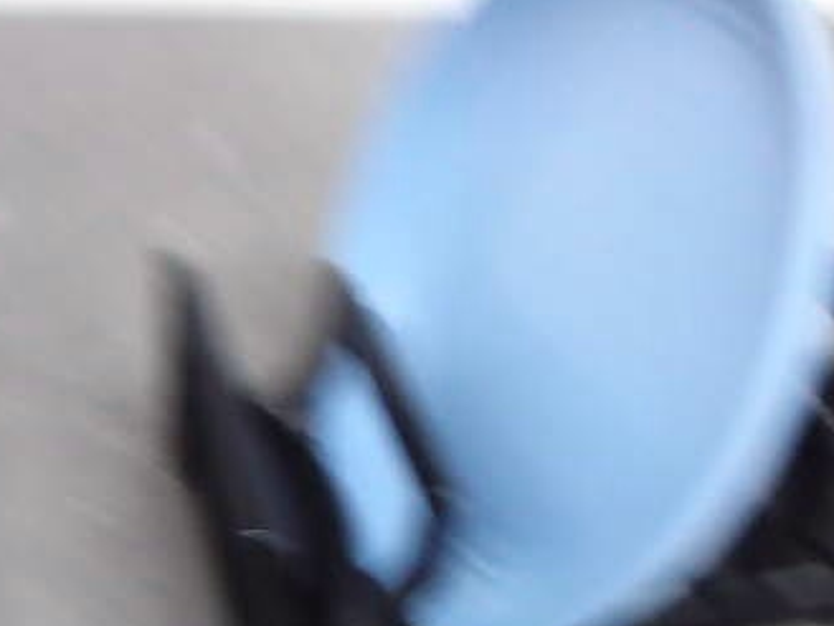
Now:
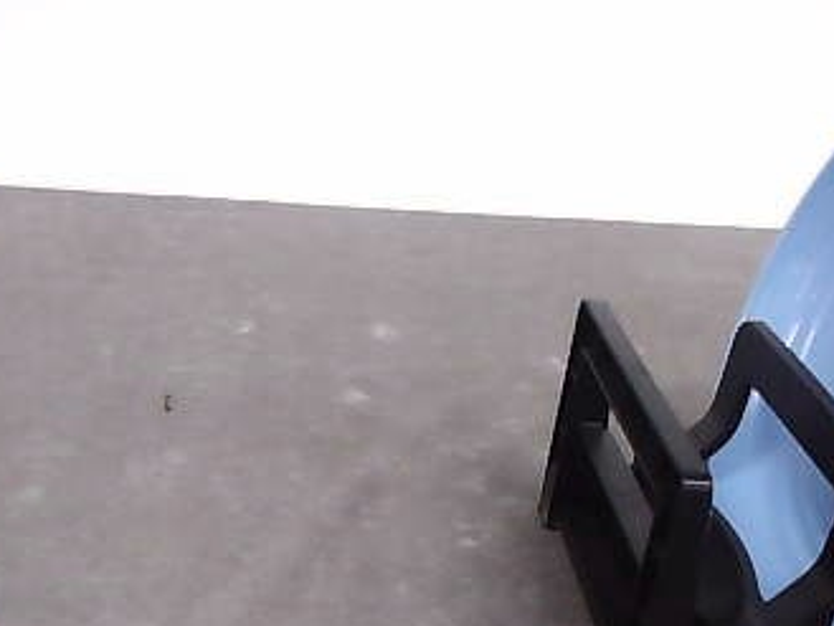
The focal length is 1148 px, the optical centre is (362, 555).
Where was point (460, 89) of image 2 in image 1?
out of view
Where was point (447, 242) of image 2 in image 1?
[45, 43]
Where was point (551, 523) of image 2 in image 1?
[172, 468]
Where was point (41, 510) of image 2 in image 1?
out of view
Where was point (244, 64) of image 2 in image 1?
out of view
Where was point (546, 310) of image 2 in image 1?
[161, 148]
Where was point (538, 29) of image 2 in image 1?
out of view
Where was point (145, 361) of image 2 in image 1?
out of view
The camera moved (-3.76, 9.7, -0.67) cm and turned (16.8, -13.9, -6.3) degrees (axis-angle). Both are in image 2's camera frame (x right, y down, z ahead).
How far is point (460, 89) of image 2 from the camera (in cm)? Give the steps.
Match in image 1: out of view, so can't triangulate
Depth by eye ≈ 67.2 cm
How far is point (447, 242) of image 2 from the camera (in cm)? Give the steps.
Match in image 1: (45, 43)
Lens distortion: small
With the camera's turn undone = (45, 43) rotated by (-16.8, 13.9, 6.3) degrees = (380, 406)
Shift in y = 406 - 242 = 164 px
Pixels from centre = 406 - 555 = -149 px
Depth = (focal length * move down - pixels from centre * move ahead) / shift = (1148 * 9.7 - (-149) * (-0.67)) / 164 = (11135.6 - 99.83) / 164 = 11035.77 / 164 = 67.3 cm
